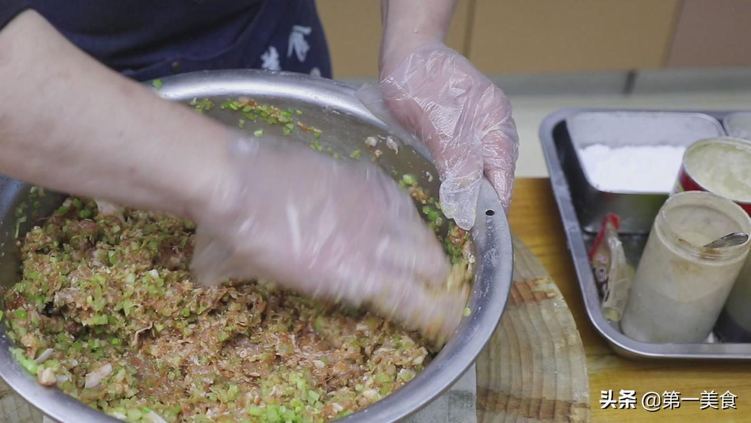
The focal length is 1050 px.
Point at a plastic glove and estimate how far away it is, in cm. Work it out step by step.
Position in the image: (325, 235)
Edge pixels: (215, 190), (465, 296)
Span in pixels = √((465 - 215)² + (296 - 190)²) = 272 px
Real span ≈ 17.0 cm
Depth = focal length · real span / span in pixels = 1050 · 17.0 / 272 = 65.6 cm
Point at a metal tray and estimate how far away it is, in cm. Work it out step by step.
Position in the image: (621, 137)
Edge pixels: (577, 211), (678, 112)
Span in pixels = √((678 - 577)² + (211 - 112)²) = 141 px
Real span ≈ 12.4 cm
Depth = focal length · real span / span in pixels = 1050 · 12.4 / 141 = 92.3 cm
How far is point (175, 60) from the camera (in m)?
0.802
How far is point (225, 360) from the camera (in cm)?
69.5
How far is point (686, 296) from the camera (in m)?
0.752
